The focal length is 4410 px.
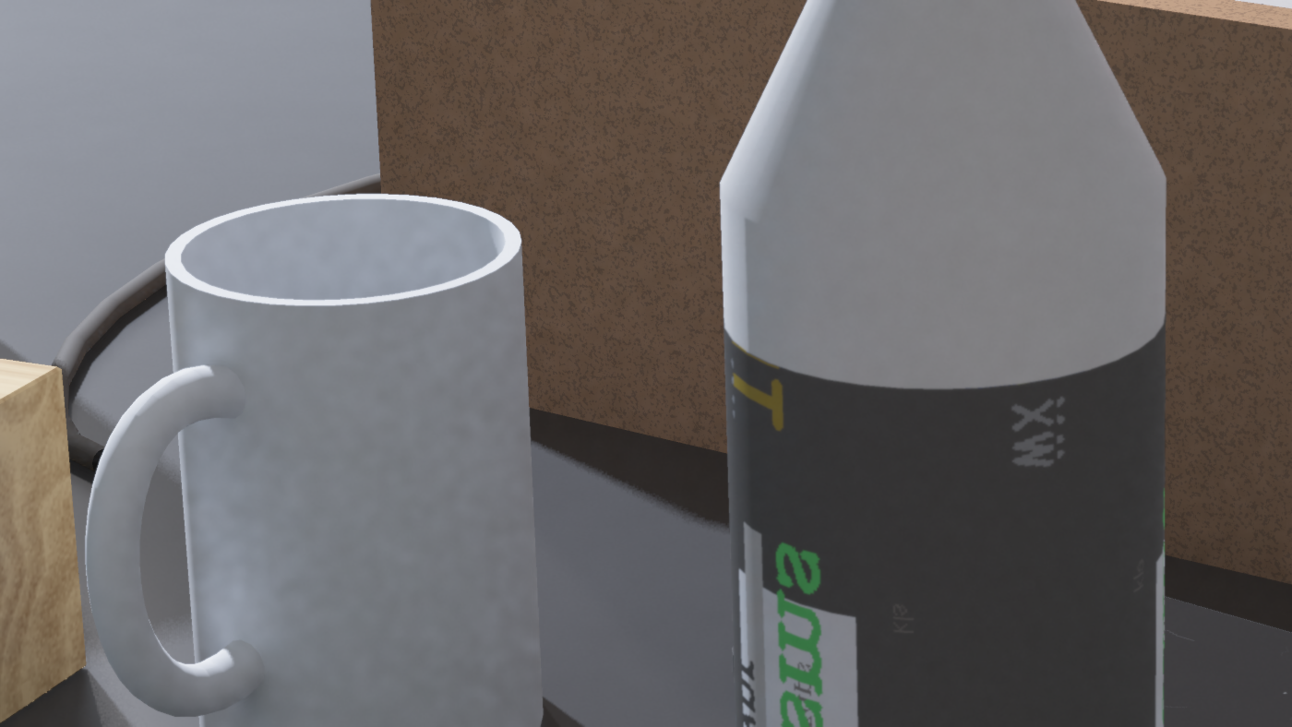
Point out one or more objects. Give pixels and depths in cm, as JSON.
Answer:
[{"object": "mug", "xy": [336, 473], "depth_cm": 82.1}]

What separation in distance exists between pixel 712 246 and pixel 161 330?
17.6 cm

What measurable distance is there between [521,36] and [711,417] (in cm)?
9.7

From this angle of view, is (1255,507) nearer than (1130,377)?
No

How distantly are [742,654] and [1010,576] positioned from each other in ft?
0.171

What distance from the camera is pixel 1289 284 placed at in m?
0.903

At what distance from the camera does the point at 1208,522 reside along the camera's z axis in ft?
3.059

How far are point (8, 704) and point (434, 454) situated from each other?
0.380 ft

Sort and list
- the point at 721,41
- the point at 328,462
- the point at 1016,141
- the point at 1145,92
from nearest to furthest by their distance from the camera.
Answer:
the point at 1016,141 → the point at 328,462 → the point at 1145,92 → the point at 721,41

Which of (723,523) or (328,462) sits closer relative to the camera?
(328,462)

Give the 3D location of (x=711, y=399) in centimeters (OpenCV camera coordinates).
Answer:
(1.5, 0.8, 100.6)

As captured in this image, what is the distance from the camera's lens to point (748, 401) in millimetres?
681

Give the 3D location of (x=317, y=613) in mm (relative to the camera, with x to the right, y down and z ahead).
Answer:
(-62, 47, 831)

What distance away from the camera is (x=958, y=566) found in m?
0.670

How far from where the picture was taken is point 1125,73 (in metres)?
0.912

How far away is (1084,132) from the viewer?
66.2 centimetres

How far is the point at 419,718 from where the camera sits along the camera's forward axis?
83.9 centimetres

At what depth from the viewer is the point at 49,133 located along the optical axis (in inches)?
50.06
